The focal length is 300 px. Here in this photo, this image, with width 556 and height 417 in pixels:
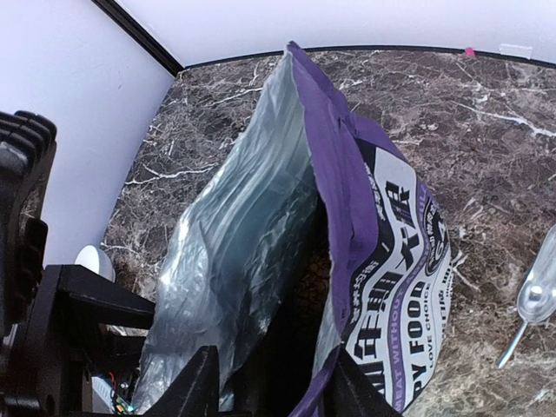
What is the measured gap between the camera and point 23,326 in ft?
0.25

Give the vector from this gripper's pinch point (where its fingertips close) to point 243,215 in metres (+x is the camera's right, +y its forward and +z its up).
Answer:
(-0.011, 0.024, 0.049)

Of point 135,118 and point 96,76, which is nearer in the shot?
point 96,76

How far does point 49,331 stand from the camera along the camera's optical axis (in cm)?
8.3

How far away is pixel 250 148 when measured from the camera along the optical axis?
11.6 cm

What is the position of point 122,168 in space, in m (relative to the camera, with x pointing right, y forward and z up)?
(-0.385, 0.710, 0.105)

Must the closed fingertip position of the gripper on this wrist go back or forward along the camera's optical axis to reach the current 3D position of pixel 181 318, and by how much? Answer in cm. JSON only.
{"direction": "forward", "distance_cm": 2.0}

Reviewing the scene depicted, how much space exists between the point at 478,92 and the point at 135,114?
775 millimetres

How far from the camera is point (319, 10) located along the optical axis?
47.2 cm

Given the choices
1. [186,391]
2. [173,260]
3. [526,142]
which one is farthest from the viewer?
[526,142]

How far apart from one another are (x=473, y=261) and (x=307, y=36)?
1.704 ft

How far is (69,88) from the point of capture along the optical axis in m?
0.54

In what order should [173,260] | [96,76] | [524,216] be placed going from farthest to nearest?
[96,76], [524,216], [173,260]

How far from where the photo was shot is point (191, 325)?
0.371 feet

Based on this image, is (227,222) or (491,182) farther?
(491,182)

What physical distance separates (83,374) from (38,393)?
0.130ft

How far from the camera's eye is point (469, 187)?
0.34m

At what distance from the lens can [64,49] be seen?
506 millimetres

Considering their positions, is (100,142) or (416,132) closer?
(416,132)

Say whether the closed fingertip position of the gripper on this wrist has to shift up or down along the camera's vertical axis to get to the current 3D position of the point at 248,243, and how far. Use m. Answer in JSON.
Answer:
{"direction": "up", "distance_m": 0.038}

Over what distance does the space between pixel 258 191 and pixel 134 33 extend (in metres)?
0.77

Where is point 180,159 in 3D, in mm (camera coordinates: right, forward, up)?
(-190, 605, 105)

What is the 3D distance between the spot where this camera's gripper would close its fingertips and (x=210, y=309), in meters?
0.04

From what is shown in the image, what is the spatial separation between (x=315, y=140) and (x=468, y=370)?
353mm

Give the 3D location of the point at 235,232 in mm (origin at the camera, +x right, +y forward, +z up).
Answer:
(-14, 118, -9)

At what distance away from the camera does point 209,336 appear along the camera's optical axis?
11.5 cm

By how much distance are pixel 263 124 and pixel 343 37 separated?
53.1 cm
